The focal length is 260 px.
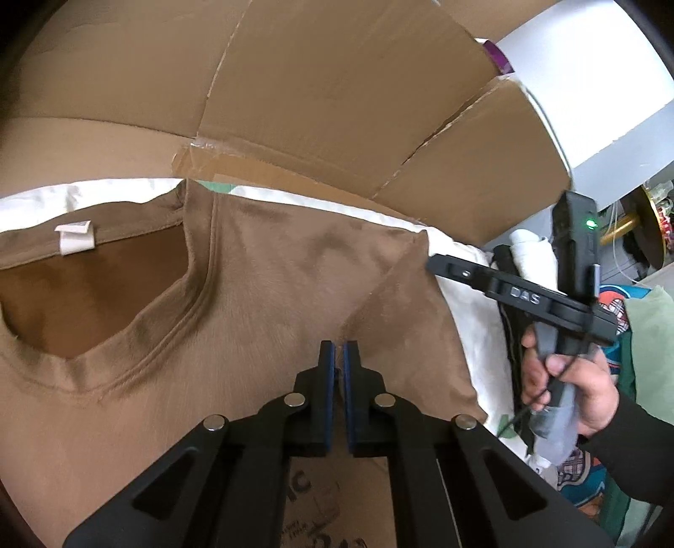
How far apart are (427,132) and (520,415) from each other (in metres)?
0.394

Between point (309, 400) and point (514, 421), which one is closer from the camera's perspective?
point (309, 400)

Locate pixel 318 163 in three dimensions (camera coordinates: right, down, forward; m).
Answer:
(-0.021, -0.133, 0.268)

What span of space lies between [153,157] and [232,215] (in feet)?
0.432

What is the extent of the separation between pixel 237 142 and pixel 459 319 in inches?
12.28

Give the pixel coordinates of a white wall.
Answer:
[589,84]

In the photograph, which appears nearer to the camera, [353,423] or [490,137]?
[353,423]

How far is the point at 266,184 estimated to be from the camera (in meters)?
0.263

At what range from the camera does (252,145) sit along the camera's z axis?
9.14 inches

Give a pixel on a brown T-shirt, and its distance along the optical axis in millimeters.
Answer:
(261, 269), 173 millimeters

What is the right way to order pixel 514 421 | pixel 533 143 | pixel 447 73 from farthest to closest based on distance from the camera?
pixel 514 421 → pixel 533 143 → pixel 447 73

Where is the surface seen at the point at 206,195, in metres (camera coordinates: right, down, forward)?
(-0.093, -0.062, 0.160)

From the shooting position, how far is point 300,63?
0.159 metres

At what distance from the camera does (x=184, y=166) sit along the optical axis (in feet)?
0.705

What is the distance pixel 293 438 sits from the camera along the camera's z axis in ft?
0.226

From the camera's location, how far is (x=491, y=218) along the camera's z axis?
1.121ft

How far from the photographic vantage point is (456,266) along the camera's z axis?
20.8 cm

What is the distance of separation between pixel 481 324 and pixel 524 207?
201 millimetres

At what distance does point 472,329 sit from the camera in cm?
28.4
